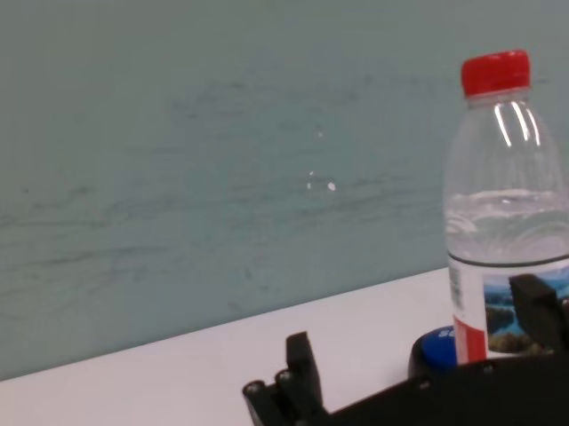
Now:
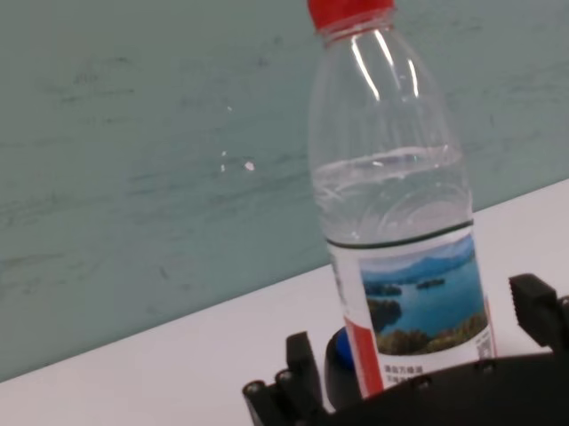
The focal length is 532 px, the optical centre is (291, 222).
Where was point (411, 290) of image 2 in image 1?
hidden
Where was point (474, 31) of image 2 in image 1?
[539, 84]
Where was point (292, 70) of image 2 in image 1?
[376, 105]
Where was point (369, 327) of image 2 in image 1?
[483, 329]
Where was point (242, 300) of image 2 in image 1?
[312, 305]
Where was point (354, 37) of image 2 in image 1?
[497, 105]
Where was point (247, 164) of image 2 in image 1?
[329, 184]
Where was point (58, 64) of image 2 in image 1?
[185, 85]
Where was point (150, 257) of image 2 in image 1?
[238, 258]
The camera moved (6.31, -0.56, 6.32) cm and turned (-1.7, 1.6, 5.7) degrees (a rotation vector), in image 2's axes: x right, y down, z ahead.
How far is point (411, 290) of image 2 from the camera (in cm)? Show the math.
In image 1: hidden, so can't triangulate
Depth by eye: about 20.1 cm
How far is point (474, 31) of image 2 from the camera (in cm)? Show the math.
In image 1: (539, 84)
Lens distortion: small
Without the rotation = (539, 84) rotated by (1.7, -1.6, -5.7) degrees = (508, 46)
Shift in x = 508 - 474 = 34 px
Pixels from centre = 508 - 291 = 217 px
Depth = (focal length * move right - pixels from centre * move ahead) / shift = (532 * 6.31 - 217 * 6.32) / 34 = (3356.92 - 1371.44) / 34 = 1985.48 / 34 = 58.4 cm
